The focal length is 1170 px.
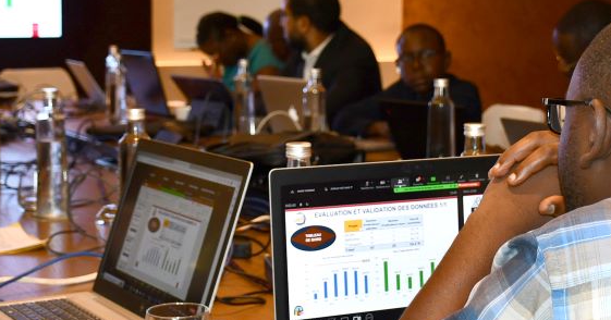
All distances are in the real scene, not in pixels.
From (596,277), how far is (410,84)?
3.88 metres

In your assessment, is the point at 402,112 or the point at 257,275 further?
the point at 402,112

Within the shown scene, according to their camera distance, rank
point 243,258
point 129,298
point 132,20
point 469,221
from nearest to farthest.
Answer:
1. point 469,221
2. point 129,298
3. point 243,258
4. point 132,20

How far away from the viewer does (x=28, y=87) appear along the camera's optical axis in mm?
6749

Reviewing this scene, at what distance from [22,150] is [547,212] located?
11.0ft

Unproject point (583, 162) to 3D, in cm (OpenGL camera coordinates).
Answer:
(28, 0, -118)

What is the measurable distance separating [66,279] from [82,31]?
6865mm

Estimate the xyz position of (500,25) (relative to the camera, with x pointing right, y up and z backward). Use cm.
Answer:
(146, 101, -866)

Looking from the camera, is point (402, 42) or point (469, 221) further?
point (402, 42)

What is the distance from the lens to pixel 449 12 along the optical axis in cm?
928

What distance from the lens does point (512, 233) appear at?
132 centimetres

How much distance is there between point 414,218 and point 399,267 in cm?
8

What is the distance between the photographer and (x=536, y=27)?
8291 millimetres

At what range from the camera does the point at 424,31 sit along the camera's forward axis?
4.75 metres

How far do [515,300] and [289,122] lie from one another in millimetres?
3496

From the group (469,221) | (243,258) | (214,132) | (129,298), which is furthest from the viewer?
(214,132)

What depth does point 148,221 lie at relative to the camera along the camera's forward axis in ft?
6.97

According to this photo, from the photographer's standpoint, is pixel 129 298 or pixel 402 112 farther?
pixel 402 112

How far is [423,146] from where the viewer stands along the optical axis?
3.56m

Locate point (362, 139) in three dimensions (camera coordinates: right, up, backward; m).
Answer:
(0.22, 0.08, -4.44)

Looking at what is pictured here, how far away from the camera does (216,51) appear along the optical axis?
7.24 meters

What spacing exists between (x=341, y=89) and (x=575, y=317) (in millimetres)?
4430

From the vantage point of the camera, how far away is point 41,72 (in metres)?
6.94
